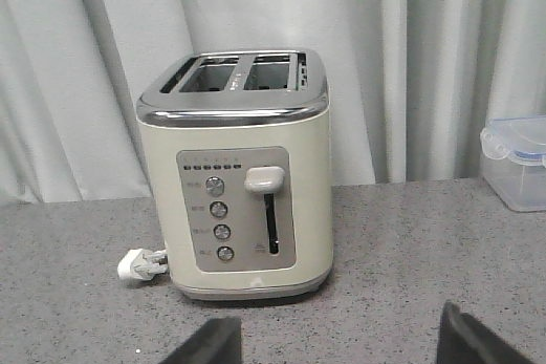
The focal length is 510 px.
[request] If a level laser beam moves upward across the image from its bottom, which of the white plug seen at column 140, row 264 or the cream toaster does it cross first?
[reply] The white plug.
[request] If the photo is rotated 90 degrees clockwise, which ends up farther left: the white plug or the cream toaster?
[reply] The white plug.
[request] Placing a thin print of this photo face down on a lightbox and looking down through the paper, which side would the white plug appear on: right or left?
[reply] Right.
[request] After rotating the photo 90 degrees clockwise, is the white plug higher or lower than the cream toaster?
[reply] Higher.
